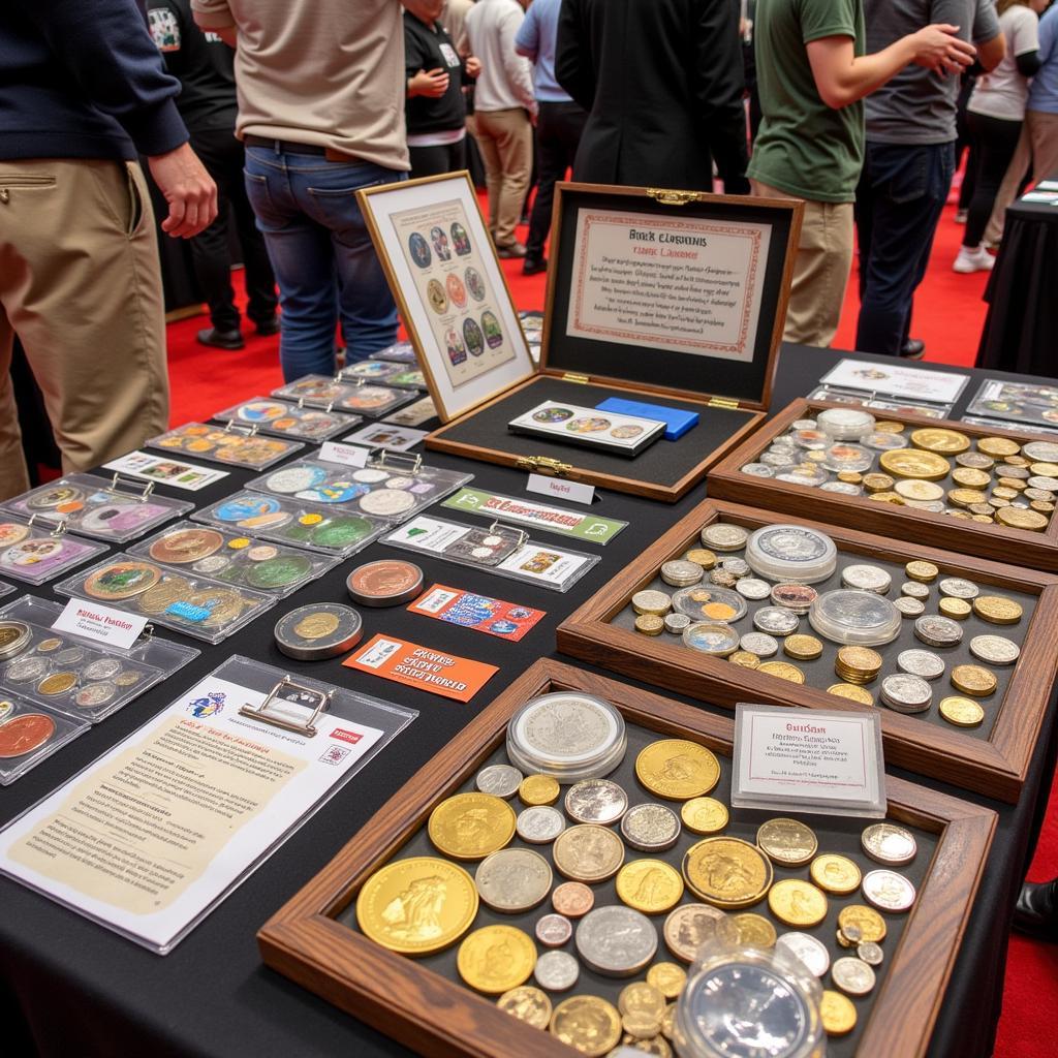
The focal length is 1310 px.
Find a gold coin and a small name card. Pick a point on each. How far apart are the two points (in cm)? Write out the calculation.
Gold coin: at (416, 905), depth ≈ 63.9 cm
Small name card: at (808, 760), depth ≈ 68.5 cm
Difference across the image ≈ 21.0 cm
Depth difference = 68.5 − 63.9 = 4.6 cm
Straight-line distance = √(difference across the image² + depth difference²) = √(21.0² + 4.6²) = 21.5 cm
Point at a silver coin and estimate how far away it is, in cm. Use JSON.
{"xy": [616, 940], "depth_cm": 62.5}
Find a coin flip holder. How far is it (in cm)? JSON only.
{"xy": [169, 596], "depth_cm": 88.8}
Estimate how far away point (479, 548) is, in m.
0.931
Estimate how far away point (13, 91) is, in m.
1.085
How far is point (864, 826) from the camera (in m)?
0.669
